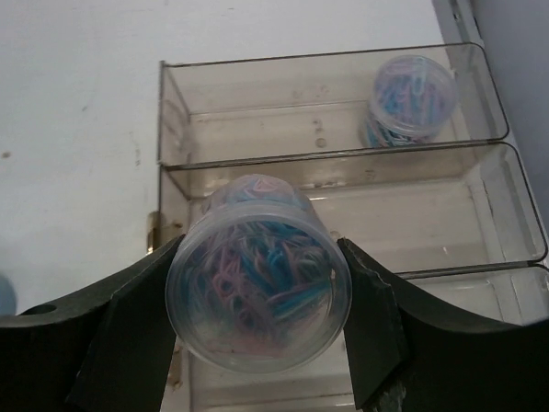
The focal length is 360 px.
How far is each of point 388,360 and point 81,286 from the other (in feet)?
0.825

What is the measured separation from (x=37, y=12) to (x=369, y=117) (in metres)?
0.333

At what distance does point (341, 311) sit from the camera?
0.391ft

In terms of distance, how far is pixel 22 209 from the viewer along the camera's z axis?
0.286m

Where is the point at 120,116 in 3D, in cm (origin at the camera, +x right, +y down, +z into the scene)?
(-13.2, -7.7, 31.0)

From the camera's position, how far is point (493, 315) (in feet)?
0.824

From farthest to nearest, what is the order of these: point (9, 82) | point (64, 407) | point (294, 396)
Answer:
point (9, 82), point (294, 396), point (64, 407)

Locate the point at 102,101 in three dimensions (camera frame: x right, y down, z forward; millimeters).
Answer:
(-150, -91, 315)

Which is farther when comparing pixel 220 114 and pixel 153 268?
pixel 220 114

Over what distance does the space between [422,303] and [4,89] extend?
1.264ft

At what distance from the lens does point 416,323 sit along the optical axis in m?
0.069

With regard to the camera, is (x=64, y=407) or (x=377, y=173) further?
(x=377, y=173)

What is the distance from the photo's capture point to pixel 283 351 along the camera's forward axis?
0.393ft

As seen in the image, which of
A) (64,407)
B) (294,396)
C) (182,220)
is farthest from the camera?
(182,220)

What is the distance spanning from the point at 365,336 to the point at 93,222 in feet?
0.807

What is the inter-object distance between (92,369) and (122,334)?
1.4 centimetres

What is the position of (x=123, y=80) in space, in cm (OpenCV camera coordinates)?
(-13.4, -11.2, 32.1)

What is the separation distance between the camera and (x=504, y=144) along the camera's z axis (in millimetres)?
230

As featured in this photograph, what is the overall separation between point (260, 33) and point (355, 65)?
116 mm

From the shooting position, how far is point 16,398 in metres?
0.056

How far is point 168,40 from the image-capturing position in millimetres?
333

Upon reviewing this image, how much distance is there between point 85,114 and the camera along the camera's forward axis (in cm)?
31.1

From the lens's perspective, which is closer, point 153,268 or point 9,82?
point 153,268
